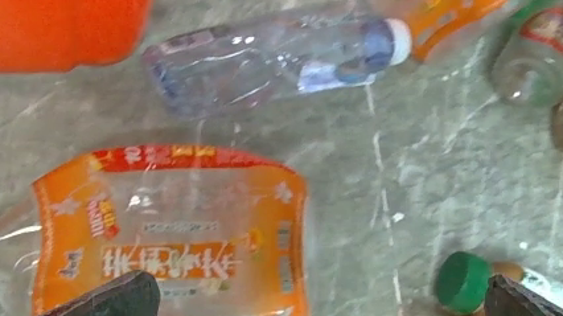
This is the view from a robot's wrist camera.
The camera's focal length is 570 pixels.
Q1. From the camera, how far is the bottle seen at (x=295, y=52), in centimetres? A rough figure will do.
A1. I'd say 35 centimetres.

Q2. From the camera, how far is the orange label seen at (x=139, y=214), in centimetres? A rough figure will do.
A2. I'd say 30 centimetres.

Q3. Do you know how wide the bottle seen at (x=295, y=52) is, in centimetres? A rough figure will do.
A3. 5 centimetres

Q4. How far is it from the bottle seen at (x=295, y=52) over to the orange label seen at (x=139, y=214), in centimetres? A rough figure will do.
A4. I'd say 14 centimetres.

